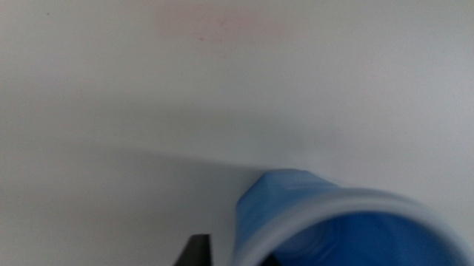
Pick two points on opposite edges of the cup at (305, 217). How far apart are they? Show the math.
Actual span ≈ 9.8 cm
Edge pixels: (235, 217), (436, 217)
Apparent span = 436 − 235 = 201 px
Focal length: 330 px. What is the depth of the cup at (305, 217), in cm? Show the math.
Depth = focal length × actual span / apparent span = 330 × 9.8 / 201 = 16.1 cm
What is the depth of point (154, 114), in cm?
15.2
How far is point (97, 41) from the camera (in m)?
0.146
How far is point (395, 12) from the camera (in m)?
0.146
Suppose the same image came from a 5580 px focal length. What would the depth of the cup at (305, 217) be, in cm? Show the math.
Depth = focal length × actual span / apparent span = 5580 × 9.8 / 201 = 272.1 cm
